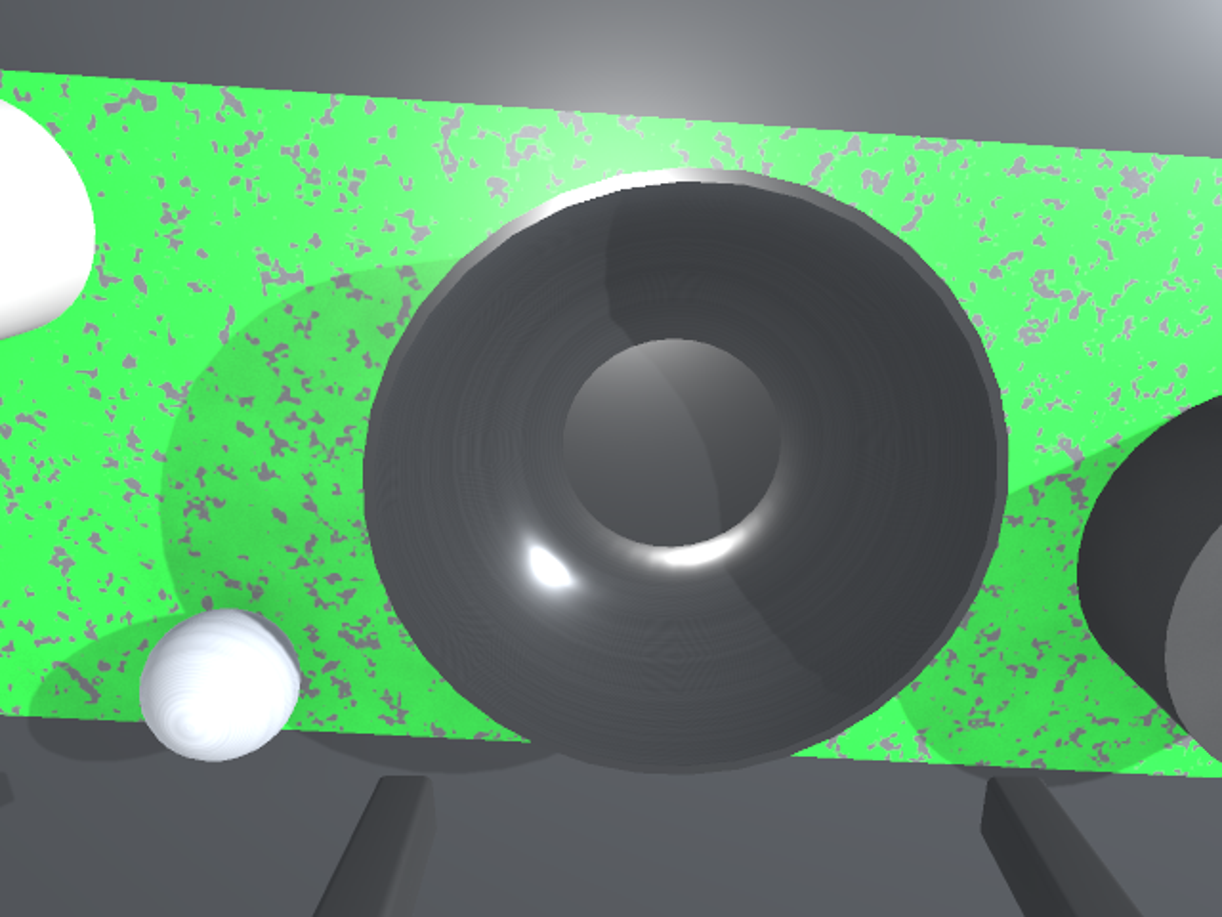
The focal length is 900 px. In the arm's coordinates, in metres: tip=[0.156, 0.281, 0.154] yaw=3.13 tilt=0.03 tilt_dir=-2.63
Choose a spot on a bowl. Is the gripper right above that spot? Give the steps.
Bowl: at (686, 470)
Where the gripper would land: (649, 447)
Offset right in the image ≈ 0.011 m
Offset up in the image ≈ -0.007 m
Image right, in the arm's axes = (cos(yaw), sin(yaw)) = (cos(3.13), sin(3.13)) = (-1.000, 0.012)
Image up, in the arm's axes = (-sin(yaw), cos(yaw)) = (-0.012, -1.000)
Move = offset right · image right + offset up · image up = 0.011 · (-1.000, 0.012) + (-0.007) · (-0.012, -1.000) = (-0.011, 0.007) m
Goal = tip + move = (0.156, 0.281) + (-0.011, 0.007) = (0.145, 0.288) m
Length of the move = √((-0.011)² + 0.007²) = 0.013 m
Lined up (within 0.02 m)? 0.013 < 0.02, so yes
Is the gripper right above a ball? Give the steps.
Ball: at (220, 684)
Where the gripper would land: (649, 447)
Offset right in the image ≈ -0.123 m
Offset up in the image ≈ -0.056 m
Image right, in the arm's axes = (cos(yaw), sin(yaw)) = (cos(3.13), sin(3.13)) = (-1.000, 0.012)
Image up, in the arm's axes = (-sin(yaw), cos(yaw)) = (-0.012, -1.000)
Move = offset right · image right + offset up · image up = -0.123 · (-1.000, 0.012) + (-0.056) · (-0.012, -1.000) = (0.124, 0.055) m
Goal = tip + move = (0.156, 0.281) + (0.124, 0.055) = (0.280, 0.336) m
Length of the move = √(0.124² + 0.055²) = 0.136 m
Lined up (within 0.02 m)? 0.136 ≥ 0.02, so no
